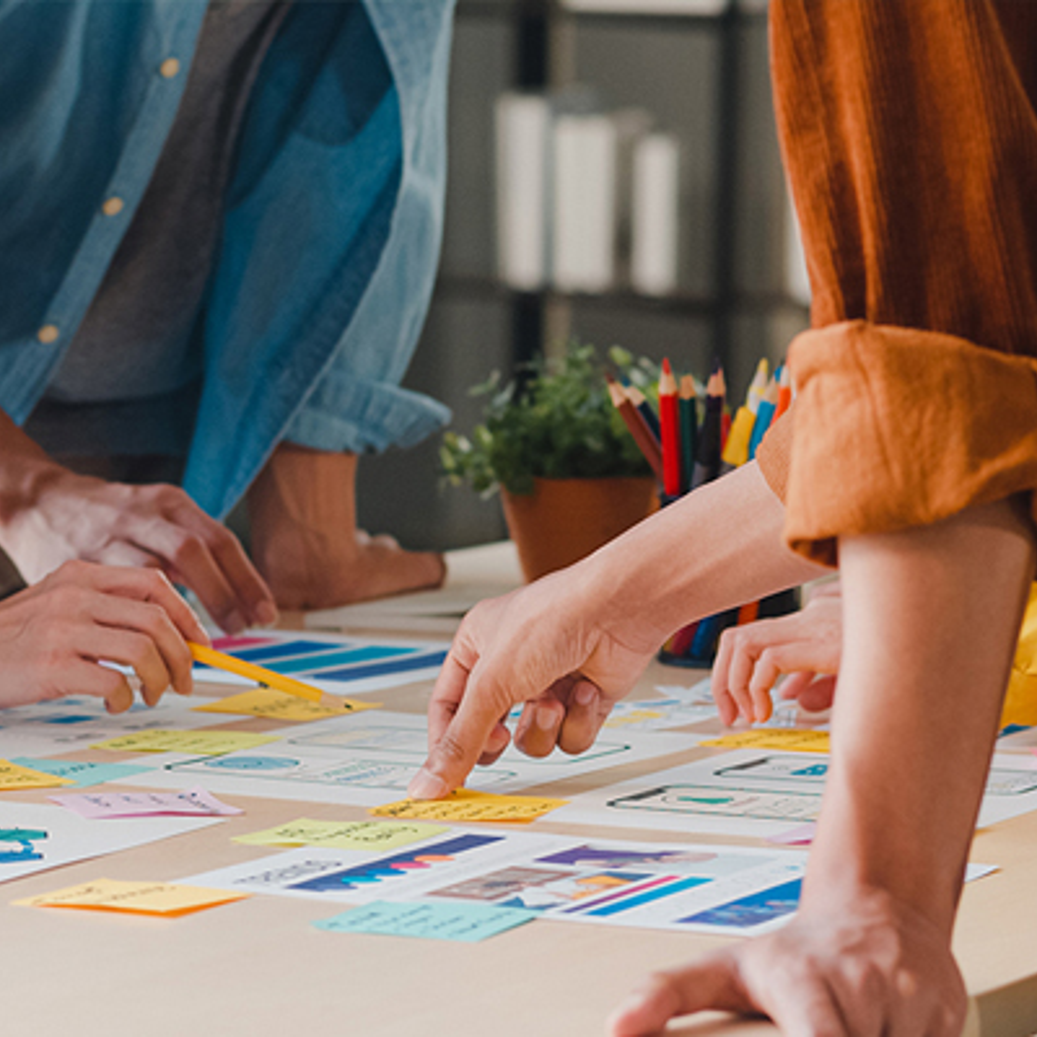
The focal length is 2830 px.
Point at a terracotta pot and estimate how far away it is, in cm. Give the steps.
Location: (574, 519)
Edges: (514, 540), (654, 491)
Size in the image = √((654 - 514)² + (540 - 491)²) = 148 px
True size ≈ 9.9 cm
Distance from the camera = focal length × true size / size in the image = 2830 × 9.9 / 148 = 189.3 cm
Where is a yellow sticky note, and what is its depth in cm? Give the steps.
Location: (133, 898)
Edges: (14, 900), (244, 898)
Size in the image = √((244 - 14)² + (900 - 898)²) = 230 px
True size ≈ 8.8 cm
Distance from the camera = focal length × true size / size in the image = 2830 × 8.8 / 230 = 108.3 cm
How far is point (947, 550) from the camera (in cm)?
92.5
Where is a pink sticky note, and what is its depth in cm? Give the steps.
Location: (146, 804)
Edges: (50, 797), (239, 810)
Size in the image = √((239 - 50)² + (810 - 797)²) = 189 px
True size ≈ 8.2 cm
Distance from the camera = focal length × true size / size in the image = 2830 × 8.2 / 189 = 122.8 cm
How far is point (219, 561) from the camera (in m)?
1.764
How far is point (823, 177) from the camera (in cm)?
94.8
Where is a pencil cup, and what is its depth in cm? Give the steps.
Location: (714, 626)
Edges: (659, 659), (797, 594)
Size in the image = √((797 - 659)² + (659 - 594)²) = 153 px
True size ≈ 8.9 cm
Distance from the camera = focal length × true size / size in the image = 2830 × 8.9 / 153 = 164.6 cm
